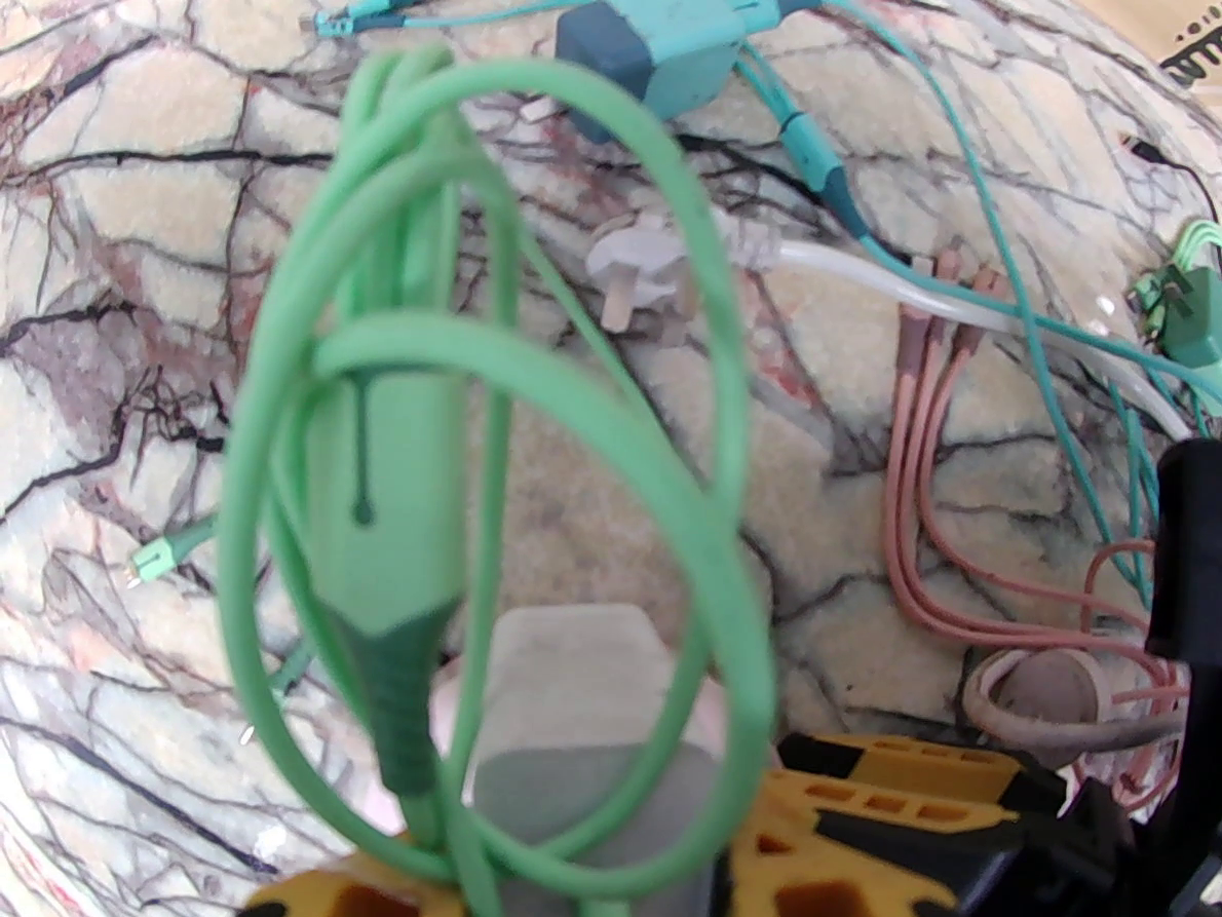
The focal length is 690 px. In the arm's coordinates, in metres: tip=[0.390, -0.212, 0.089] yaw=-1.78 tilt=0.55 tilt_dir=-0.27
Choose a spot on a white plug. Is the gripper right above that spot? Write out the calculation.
White plug: at (575, 709)
Spot straight below the gripper: (565, 823)
Gap right in the image ~ 0.001 m
Gap up in the image ~ 0.019 m
Image right, in the arm's axes = (cos(yaw), sin(yaw)) = (cos(-1.78), sin(-1.78)) = (-0.208, -0.978)
Image up, in the arm's axes = (-sin(yaw), cos(yaw)) = (0.978, -0.208)
Move = gap right * image right + gap up * image up = 0.001 * (-0.208, -0.978) + 0.019 * (0.978, -0.208) = (0.018, -0.005) m
New position = tip + move = (0.390, -0.212) + (0.018, -0.005) = (0.408, -0.217) m
Distance to move = sqrt(0.018**2 + (-0.005)**2) = 0.019 m
Lined up (within 0.02 m)? 0.019 < 0.02, so yes
